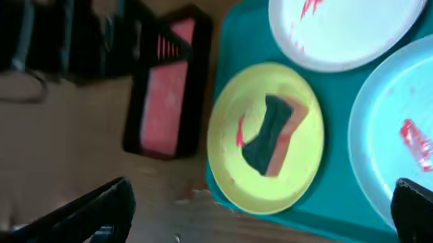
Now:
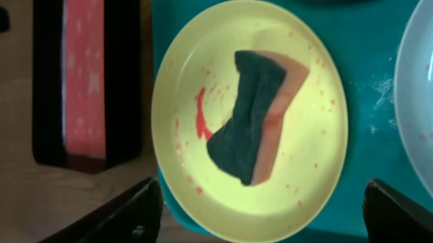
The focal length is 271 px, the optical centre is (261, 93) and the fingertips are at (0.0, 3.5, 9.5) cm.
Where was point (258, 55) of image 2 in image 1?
[277, 98]
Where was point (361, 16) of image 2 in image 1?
[341, 83]
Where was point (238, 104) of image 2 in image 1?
[263, 126]
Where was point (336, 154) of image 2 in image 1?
[317, 163]
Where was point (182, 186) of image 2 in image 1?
[222, 176]
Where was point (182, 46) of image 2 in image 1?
[234, 86]
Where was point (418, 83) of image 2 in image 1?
[364, 126]
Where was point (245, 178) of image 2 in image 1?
[262, 172]
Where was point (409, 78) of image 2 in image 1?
[358, 122]
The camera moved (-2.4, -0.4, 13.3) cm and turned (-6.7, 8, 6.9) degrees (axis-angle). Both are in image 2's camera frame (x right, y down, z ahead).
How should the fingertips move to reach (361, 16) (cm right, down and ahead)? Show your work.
Same point in image 1: (341, 83)
Lens distortion: small
With the camera's turn undone = (341, 83) rotated by (6.7, -8, -6.9) degrees = (298, 45)
Disparity in x = 298 - 361 = -63 px
Pixels from centre = 298 - 261 = 37 px
Depth = (focal length * move right - pixels from centre * move ahead) / disparity = (271 * (-2.4) - 37 * 13.3) / (-63) = (-650.4 - 492.1) / (-63) = -1142.5 / (-63) = 18.1 cm
Right of the camera = (x - centre x) * depth / focal length = (361 - 261) * 18.1 / 271 = 6.7 cm
Down from the camera = (y - centre y) * depth / focal length = (16 - 93) * 18.1 / 271 = -5.1 cm
From the fingertips = (right, down, depth) - fingertips = (6.7, -5.1, 18.1) - (0.0, 3.5, 9.5) = (6.7, -8.6, 8.6) cm
Would the fingertips close on that exact spot? no
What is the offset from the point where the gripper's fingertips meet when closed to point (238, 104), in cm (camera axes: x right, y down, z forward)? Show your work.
Same point in image 1: (263, 126)
Lens distortion: small
With the camera's turn undone = (263, 126) rotated by (6.7, -8, -6.9) degrees = (227, 96)
Disparity in x = 227 - 238 = -11 px
Pixels from centre = 227 - 261 = -34 px
Depth = (focal length * move right - pixels from centre * move ahead) / disparity = (271 * (-2.4) - (-34) * 13.3) / (-11) = (-650.4 - (-452.2)) / (-11) = -198.2 / (-11) = 18.0 cm
Right of the camera = (x - centre x) * depth / focal length = (238 - 261) * 18.0 / 271 = -1.5 cm
Down from the camera = (y - centre y) * depth / focal length = (104 - 93) * 18.0 / 271 = 0.7 cm
From the fingertips = (right, down, depth) - fingertips = (-1.5, 0.7, 18.0) - (0.0, 3.5, 9.5) = (-1.5, -2.8, 8.5) cm
Would the fingertips close on that exact spot? no
